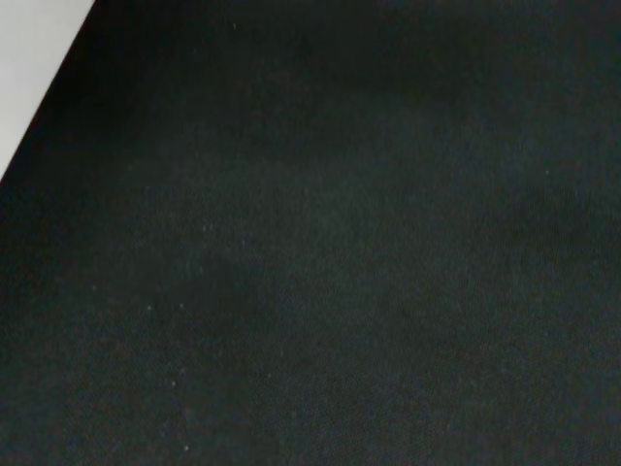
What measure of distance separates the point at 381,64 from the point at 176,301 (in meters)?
0.10

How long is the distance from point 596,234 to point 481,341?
0.173 ft

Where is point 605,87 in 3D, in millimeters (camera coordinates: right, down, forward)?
(100, -50, 205)

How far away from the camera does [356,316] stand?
16.3 cm

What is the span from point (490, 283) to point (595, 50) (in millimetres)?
100

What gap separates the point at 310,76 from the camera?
19.0 cm

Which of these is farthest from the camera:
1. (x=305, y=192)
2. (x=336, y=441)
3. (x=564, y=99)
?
(x=564, y=99)

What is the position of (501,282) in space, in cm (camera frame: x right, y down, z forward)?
(5.5, 1.4, 17.3)

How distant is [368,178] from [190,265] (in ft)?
0.19

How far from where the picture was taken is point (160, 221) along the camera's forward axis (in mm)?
165

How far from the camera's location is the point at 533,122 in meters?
0.20

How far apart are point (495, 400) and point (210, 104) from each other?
0.388 ft

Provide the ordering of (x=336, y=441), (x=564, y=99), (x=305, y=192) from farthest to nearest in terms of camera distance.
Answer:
(x=564, y=99), (x=305, y=192), (x=336, y=441)

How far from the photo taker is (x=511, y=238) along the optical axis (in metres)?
0.18

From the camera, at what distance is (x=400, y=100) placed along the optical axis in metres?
0.19

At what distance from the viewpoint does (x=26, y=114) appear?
15.4 centimetres

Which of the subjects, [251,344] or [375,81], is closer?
[251,344]

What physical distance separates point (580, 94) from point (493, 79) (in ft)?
0.10

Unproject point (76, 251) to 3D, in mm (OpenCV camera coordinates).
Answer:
(-63, 5, 159)

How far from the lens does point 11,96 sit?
0.14 m

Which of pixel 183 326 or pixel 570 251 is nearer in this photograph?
pixel 183 326

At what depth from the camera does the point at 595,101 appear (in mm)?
202

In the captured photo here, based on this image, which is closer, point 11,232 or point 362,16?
point 11,232
